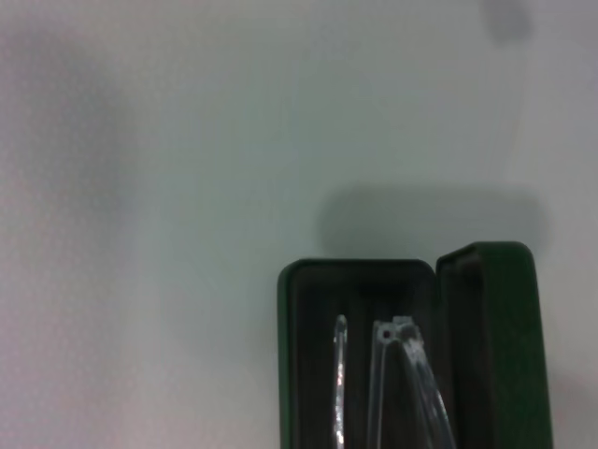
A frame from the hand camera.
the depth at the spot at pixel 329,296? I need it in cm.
Roughly 22.1 cm from the viewpoint.

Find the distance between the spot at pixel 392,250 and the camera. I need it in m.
Maybe 0.247 m.

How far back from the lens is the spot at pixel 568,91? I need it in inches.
Somewhere near 10.8 in.

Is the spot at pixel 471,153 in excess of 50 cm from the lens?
no

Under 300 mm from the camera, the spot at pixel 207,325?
yes

